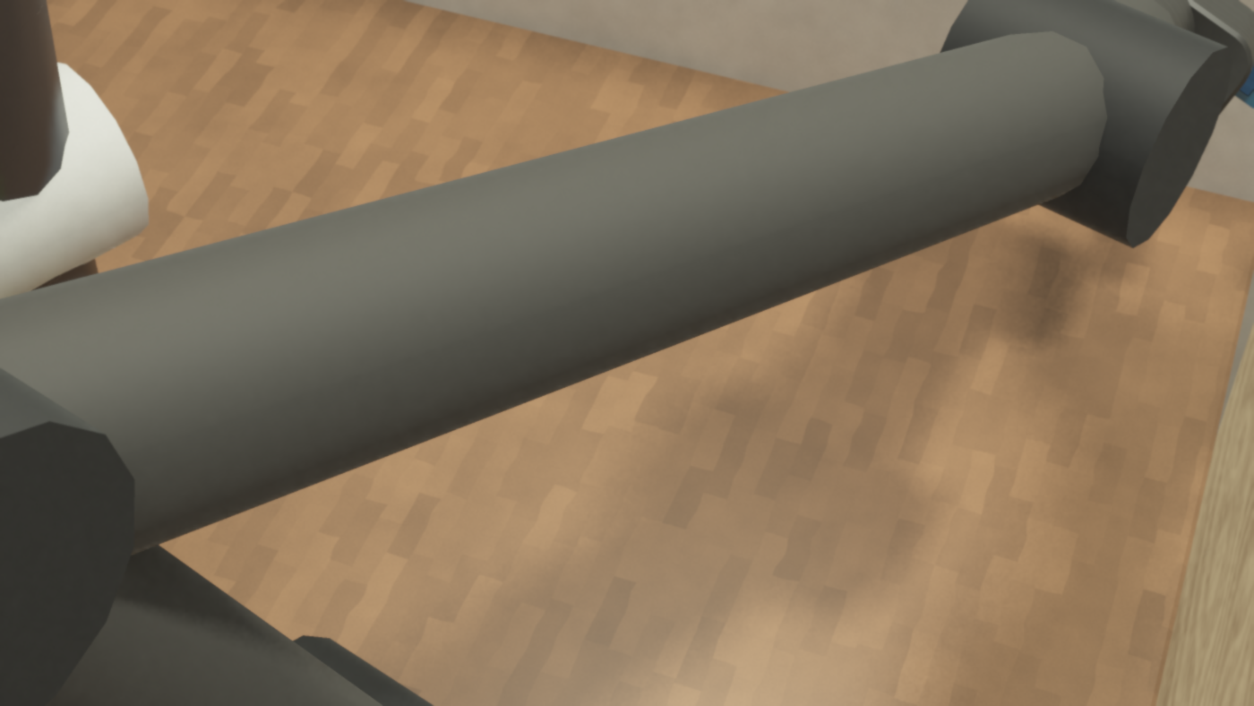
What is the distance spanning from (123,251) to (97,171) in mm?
181

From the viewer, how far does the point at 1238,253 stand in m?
0.987

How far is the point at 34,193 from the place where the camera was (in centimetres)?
78.7

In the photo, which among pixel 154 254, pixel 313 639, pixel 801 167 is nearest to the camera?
pixel 801 167

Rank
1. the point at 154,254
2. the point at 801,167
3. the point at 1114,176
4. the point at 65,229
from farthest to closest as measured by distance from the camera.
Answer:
the point at 154,254
the point at 65,229
the point at 1114,176
the point at 801,167

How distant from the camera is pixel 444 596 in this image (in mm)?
843

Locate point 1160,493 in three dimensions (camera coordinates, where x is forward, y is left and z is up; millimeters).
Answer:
(886, -222, -58)

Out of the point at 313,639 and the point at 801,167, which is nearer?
the point at 801,167

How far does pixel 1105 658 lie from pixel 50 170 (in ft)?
1.450

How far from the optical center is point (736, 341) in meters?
0.943

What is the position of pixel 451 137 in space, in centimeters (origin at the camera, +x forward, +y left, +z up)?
(103.6, 8.5, 10.5)

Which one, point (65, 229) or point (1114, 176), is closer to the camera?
point (1114, 176)

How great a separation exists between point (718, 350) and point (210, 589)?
0.485 m

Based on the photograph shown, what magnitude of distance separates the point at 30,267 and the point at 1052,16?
0.385 metres

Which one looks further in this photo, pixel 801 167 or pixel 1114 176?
pixel 1114 176

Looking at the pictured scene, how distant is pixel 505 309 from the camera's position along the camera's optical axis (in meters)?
0.464

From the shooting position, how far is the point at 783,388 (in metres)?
0.924

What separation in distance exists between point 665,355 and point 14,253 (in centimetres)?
28.8

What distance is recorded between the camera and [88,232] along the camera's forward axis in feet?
2.649

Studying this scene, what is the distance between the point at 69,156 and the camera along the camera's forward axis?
2.607 feet

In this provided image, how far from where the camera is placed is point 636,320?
50.1 cm

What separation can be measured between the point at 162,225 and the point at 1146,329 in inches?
17.79

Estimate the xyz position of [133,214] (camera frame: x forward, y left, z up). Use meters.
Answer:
(0.820, 0.190, 0.053)
